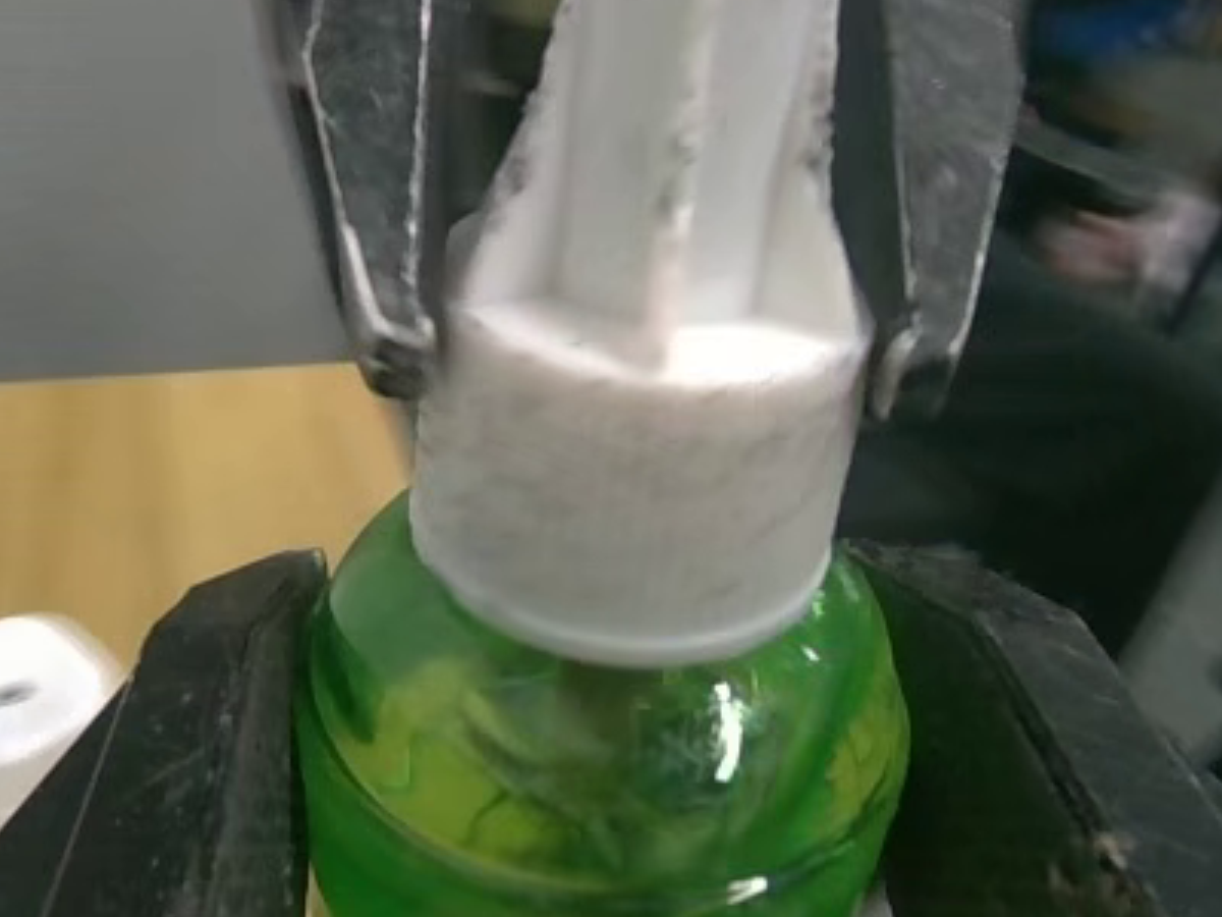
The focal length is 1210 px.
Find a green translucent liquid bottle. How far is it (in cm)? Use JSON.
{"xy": [594, 872], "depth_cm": 6.6}
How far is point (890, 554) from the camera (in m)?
0.082
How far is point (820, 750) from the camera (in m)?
0.070
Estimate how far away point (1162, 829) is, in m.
0.060
